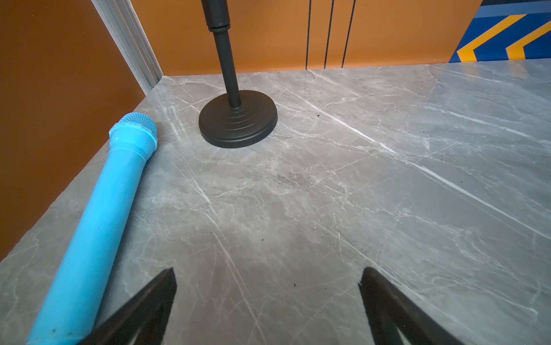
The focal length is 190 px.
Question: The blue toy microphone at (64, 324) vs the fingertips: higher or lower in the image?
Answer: lower

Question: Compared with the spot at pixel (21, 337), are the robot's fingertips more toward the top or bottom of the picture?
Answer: top

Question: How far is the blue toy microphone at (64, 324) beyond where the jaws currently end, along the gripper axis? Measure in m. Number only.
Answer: 0.008

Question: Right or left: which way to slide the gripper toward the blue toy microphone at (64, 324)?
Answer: left

